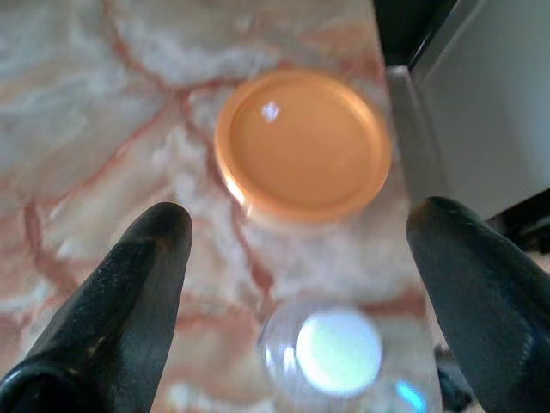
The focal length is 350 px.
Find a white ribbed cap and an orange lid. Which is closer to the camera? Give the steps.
White ribbed cap: pixel (339, 348), depth ≈ 12.4 cm
Orange lid: pixel (304, 148), depth ≈ 25.7 cm
Depths: 12.4 < 25.7
Closer to the camera: white ribbed cap
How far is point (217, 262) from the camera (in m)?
0.27
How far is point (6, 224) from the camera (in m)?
0.26
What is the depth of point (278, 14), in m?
0.37
